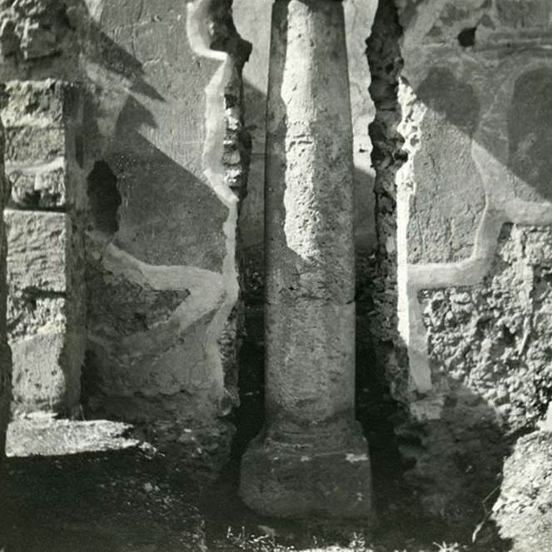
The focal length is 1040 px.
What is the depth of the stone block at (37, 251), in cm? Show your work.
Edge pixels: (39, 210), (39, 290)
Actual span ~ 26.5 cm
Span in the image = 290 - 210 = 80 px
Depth = focal length * actual span / span in the image = 1040 * 26.5 / 80 = 344.5 cm
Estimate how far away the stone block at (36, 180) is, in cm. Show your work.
Edge pixels: (6, 174), (66, 174)
Actual span ~ 19.8 cm
Span in the image = 66 - 6 = 60 px
Depth = focal length * actual span / span in the image = 1040 * 19.8 / 60 = 343.2 cm
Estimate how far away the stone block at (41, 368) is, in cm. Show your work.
Edge pixels: (38, 334), (38, 413)
Actual span ~ 26.3 cm
Span in the image = 413 - 334 = 79 px
Depth = focal length * actual span / span in the image = 1040 * 26.3 / 79 = 346.2 cm
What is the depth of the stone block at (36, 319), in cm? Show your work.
Edge pixels: (7, 316), (64, 316)
Actual span ~ 19.0 cm
Span in the image = 64 - 7 = 57 px
Depth = focal length * actual span / span in the image = 1040 * 19.0 / 57 = 346.7 cm
